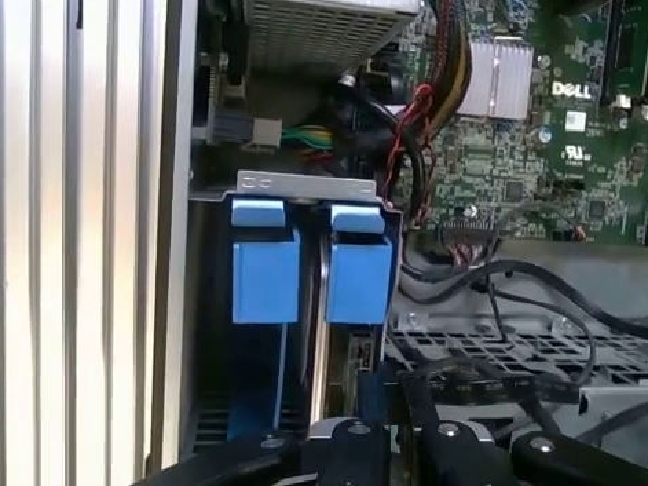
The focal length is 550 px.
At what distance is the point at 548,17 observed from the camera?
1.015 ft

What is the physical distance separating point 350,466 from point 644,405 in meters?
0.201

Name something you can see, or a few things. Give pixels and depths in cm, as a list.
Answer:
- disk (346, 366): 18.6 cm

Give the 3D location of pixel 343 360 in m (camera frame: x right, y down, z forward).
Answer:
(0.007, 0.039, 0.186)

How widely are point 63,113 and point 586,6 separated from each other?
285mm

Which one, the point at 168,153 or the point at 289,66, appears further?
the point at 289,66

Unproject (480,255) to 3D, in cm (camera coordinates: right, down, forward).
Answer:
(9.4, 0.7, 32.3)

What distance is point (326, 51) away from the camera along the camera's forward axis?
0.725 ft

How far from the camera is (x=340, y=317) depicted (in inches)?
7.00

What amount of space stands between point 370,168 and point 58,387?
0.222 meters

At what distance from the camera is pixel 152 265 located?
32.3 centimetres

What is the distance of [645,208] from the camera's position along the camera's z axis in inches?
13.42

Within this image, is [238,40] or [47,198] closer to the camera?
[238,40]

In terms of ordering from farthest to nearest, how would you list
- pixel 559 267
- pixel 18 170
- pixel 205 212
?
pixel 559 267 > pixel 18 170 > pixel 205 212

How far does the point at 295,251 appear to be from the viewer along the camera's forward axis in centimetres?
17.4

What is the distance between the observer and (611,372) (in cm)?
28.2

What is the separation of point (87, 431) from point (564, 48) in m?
0.363

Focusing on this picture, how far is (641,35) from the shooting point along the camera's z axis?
29.5 cm
